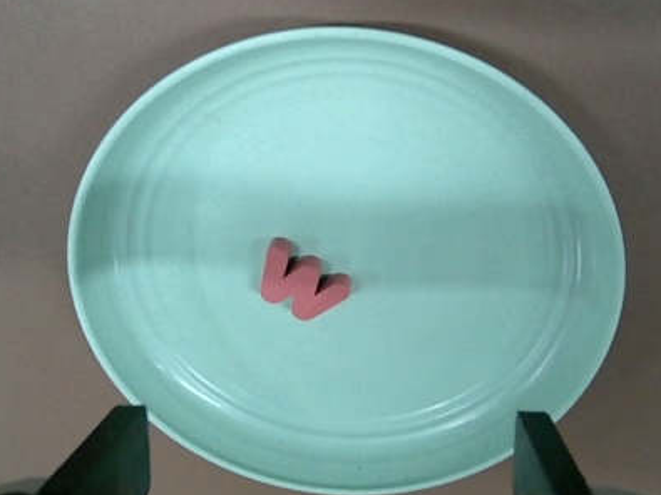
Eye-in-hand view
1. Is a green plate in the frame? Return a boolean.
true
